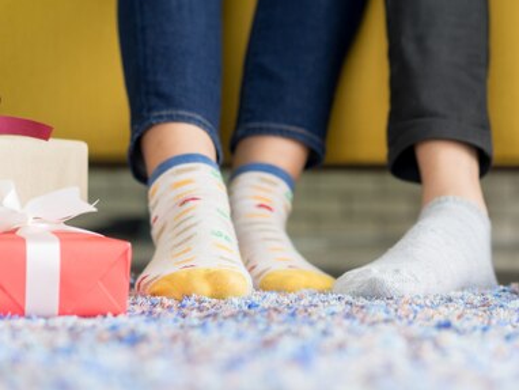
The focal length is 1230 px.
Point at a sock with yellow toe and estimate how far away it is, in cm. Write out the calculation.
Pixel: (192, 233)
Edge pixels: (181, 155), (200, 295)
Apparent span = sqrt((200 - 181)^2 + (295 - 155)^2) = 141 px
Physical span: about 12.0 cm
Distance from the camera = focal length * physical span / apparent span = 1230 * 12.0 / 141 = 104.7 cm
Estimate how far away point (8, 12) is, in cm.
131.9
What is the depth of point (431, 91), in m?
1.148
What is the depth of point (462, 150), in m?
1.163
